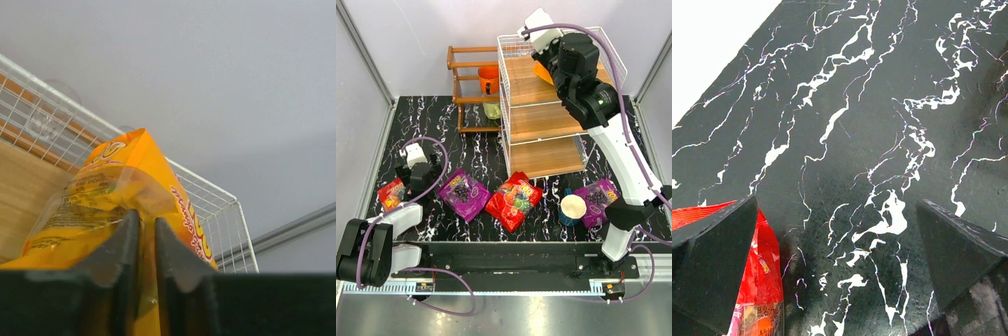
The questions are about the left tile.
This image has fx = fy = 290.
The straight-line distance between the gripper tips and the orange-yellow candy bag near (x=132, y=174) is 24 millimeters.
